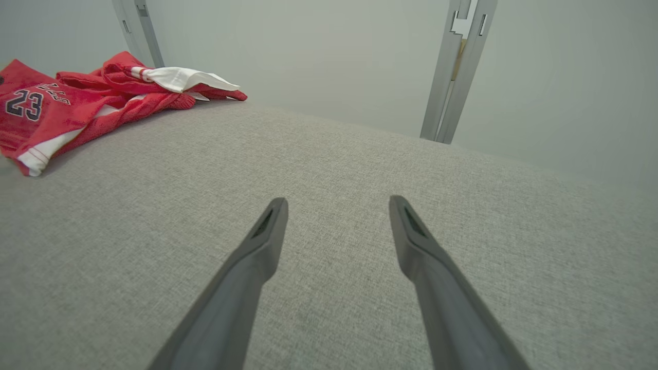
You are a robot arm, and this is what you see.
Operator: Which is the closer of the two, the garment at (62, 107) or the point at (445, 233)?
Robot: The point at (445, 233)
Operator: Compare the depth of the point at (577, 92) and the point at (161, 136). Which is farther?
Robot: The point at (577, 92)
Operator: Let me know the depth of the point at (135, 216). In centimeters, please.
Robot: Roughly 19.2cm
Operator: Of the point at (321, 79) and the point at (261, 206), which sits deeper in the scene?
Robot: The point at (321, 79)
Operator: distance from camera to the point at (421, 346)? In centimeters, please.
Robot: Roughly 12.1cm
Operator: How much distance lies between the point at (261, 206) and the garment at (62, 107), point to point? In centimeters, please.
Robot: Roughly 27.7cm
